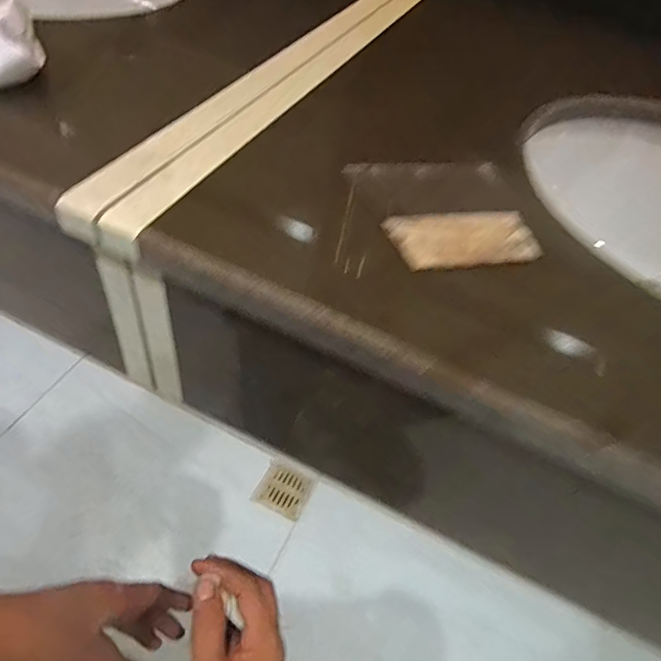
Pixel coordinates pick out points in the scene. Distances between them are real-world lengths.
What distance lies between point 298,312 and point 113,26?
36.6 cm

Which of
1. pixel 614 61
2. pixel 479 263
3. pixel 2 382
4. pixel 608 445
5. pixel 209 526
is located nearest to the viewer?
pixel 608 445

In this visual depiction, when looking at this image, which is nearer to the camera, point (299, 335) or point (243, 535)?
point (299, 335)

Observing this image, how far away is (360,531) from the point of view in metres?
0.956

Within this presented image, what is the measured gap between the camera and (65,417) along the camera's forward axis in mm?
1054

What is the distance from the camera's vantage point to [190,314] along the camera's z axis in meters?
0.907

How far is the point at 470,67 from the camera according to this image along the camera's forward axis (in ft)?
2.308

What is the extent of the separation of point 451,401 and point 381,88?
2.132ft

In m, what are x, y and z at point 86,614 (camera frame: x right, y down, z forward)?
(-0.175, 0.204, 0.356)

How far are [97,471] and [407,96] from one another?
89.1 centimetres

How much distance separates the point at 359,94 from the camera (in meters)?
0.756

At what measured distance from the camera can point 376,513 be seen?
977 millimetres

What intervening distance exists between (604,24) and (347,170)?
0.495m

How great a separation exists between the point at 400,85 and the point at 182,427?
76.1 centimetres

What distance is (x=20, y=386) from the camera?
108.5 cm

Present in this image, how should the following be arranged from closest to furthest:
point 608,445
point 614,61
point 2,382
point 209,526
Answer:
1. point 608,445
2. point 614,61
3. point 209,526
4. point 2,382

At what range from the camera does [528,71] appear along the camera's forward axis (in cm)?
67.7

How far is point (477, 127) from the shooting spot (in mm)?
740

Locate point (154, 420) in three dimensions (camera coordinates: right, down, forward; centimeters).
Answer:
(-37.4, 19.1, 105.0)

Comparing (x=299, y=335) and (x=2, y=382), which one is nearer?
(x=299, y=335)

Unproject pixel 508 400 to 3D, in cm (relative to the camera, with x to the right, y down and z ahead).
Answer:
(8.5, 3.3, 23.8)

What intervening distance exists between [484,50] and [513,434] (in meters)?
0.633

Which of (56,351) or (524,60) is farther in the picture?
(56,351)
